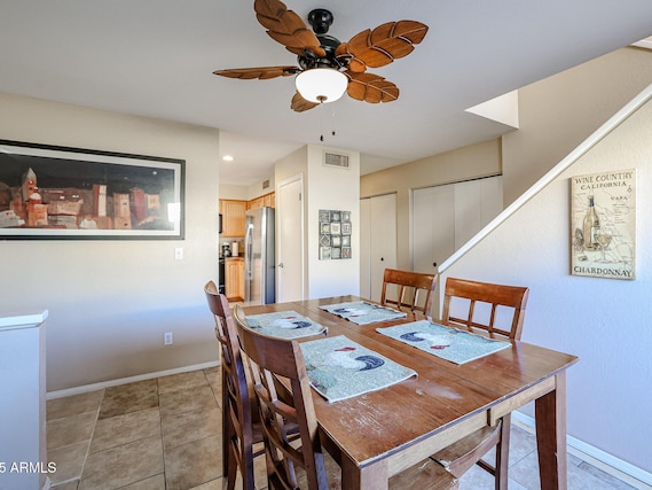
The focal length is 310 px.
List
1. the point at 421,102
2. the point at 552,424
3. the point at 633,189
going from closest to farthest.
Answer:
the point at 552,424 → the point at 633,189 → the point at 421,102

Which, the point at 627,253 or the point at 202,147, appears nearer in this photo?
the point at 627,253

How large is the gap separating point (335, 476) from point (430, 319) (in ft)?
3.06

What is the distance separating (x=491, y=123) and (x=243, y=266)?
4.87 metres

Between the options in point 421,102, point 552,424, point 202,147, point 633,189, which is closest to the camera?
point 552,424

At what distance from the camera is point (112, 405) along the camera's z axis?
2.40m

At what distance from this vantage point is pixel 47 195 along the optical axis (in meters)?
2.49

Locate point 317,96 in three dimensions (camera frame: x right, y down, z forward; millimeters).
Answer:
(-33, -719, 1498)

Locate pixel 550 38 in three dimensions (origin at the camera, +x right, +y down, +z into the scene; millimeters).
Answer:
(1227, -1122, 1610)

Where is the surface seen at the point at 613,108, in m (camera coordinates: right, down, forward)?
(2.38, -1.13, 2.42)

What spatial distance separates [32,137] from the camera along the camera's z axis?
2468 millimetres

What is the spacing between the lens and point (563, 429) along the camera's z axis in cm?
114

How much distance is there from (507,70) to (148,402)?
11.4ft

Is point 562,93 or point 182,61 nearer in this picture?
point 182,61

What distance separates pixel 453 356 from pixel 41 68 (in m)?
2.87

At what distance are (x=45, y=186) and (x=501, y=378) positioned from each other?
3.25 metres

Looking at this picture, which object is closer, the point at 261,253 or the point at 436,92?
the point at 436,92

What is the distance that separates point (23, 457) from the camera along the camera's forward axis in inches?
55.1

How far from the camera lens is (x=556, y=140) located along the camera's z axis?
2743 mm

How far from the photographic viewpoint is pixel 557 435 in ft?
3.67

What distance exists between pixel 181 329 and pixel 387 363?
8.15ft

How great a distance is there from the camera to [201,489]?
158 centimetres

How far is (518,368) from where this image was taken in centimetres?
105
